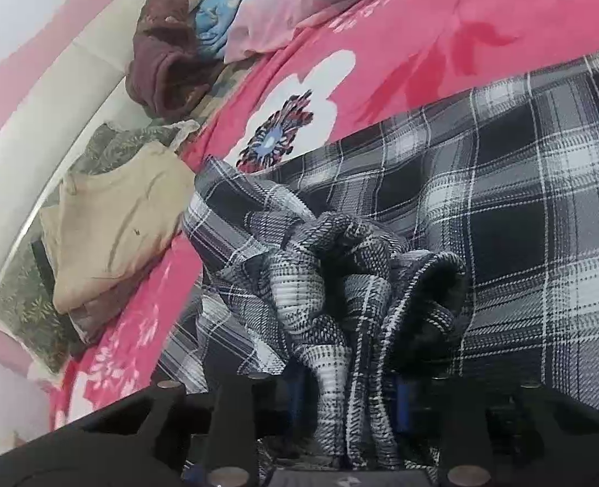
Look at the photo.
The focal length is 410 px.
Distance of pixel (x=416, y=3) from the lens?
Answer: 14.3 inches
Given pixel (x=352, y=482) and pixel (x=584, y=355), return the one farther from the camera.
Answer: pixel (x=584, y=355)
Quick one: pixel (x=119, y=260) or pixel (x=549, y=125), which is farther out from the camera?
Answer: pixel (x=119, y=260)
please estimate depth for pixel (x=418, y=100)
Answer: 10.2 inches
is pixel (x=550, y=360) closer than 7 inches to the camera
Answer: yes
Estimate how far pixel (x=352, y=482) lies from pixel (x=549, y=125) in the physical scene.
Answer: 6.1 inches
